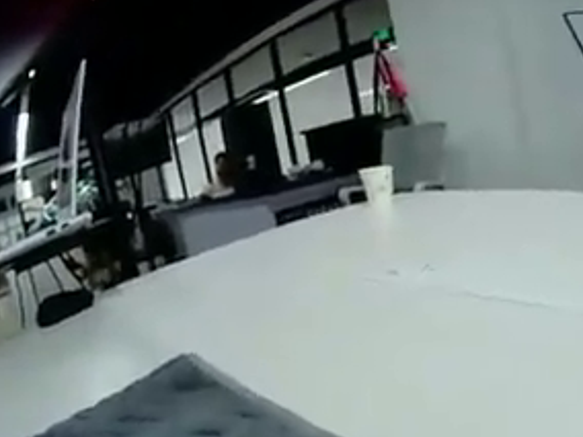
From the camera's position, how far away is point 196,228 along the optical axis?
9.821 feet

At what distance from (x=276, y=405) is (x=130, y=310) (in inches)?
14.60

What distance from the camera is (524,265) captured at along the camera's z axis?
0.356m

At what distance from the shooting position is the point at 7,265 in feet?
1.780

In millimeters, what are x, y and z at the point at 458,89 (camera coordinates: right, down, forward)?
(966, -830, 2435)

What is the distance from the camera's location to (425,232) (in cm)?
57.2

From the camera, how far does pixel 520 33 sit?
213.2 centimetres

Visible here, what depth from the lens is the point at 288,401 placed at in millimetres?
219

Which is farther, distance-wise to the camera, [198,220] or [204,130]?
[204,130]

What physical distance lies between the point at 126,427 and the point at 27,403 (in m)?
0.164

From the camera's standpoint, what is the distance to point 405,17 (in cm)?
255.7

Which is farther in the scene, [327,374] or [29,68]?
[29,68]

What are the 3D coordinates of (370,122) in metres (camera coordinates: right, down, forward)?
(0.512, -0.668, 2.879)

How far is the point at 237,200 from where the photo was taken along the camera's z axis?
256.2cm

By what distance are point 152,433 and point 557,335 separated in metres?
0.241

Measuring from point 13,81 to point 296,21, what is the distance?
3.953 meters

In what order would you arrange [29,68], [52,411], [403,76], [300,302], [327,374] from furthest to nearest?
[403,76] > [29,68] > [300,302] > [52,411] > [327,374]

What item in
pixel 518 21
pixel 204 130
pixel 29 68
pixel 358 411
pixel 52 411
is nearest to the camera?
pixel 358 411

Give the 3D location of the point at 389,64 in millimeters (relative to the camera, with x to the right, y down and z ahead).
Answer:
(578, -1007, 2616)

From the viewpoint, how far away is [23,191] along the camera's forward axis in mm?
4858

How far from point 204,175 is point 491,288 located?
17.849 ft

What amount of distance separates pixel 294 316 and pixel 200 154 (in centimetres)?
546.4

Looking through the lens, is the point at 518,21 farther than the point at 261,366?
Yes
